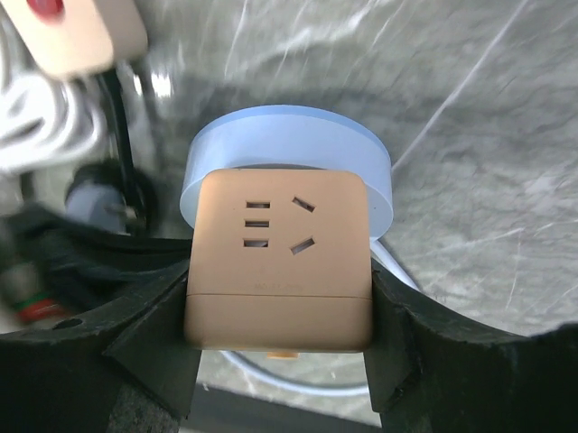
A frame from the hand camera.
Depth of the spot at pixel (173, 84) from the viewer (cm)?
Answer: 19.3 cm.
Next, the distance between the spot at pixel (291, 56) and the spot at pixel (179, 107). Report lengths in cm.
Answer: 7.1 cm.
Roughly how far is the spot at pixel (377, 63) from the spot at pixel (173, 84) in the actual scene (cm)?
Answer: 10.8 cm.
